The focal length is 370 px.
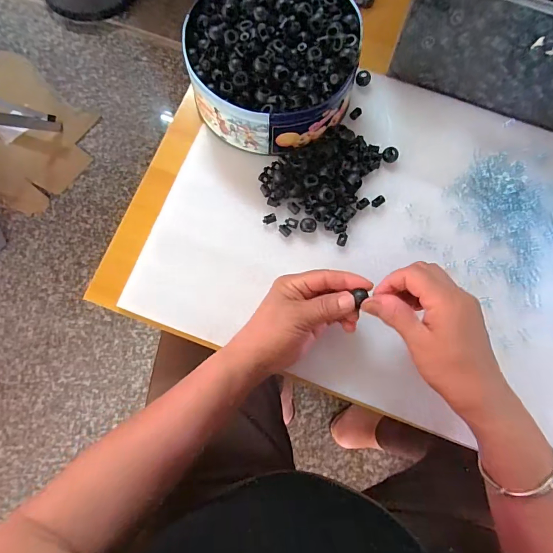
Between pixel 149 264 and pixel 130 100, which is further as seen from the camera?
pixel 130 100

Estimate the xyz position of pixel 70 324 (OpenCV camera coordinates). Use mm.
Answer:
(-498, 114, 877)

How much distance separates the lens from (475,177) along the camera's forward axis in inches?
16.26

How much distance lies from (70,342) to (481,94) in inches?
36.64

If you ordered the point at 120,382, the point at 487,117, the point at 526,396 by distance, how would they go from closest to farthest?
the point at 526,396 → the point at 487,117 → the point at 120,382

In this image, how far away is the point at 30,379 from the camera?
2.781 feet

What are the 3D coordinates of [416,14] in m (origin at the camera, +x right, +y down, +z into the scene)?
(0.152, -0.287, 0.391)

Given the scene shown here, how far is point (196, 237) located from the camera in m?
0.392

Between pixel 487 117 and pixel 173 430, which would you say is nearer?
pixel 173 430

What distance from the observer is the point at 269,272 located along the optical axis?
0.389 meters

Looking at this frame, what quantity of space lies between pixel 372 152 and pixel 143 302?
30.2cm

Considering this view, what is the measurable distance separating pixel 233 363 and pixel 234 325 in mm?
60

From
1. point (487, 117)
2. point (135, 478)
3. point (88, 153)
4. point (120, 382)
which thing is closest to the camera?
point (135, 478)

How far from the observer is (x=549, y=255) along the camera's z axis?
0.400 meters

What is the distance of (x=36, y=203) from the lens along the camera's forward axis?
0.929 meters

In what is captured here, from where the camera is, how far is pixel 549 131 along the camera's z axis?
429 millimetres

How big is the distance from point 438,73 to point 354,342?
0.327 m

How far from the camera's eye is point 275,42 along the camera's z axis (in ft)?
1.160

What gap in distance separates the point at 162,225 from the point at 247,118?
0.145 m

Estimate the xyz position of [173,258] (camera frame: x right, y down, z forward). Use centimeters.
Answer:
(-11.0, -2.0, 38.7)

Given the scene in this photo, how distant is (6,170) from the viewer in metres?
0.916

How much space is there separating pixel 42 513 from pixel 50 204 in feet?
2.813

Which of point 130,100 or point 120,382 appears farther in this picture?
point 130,100
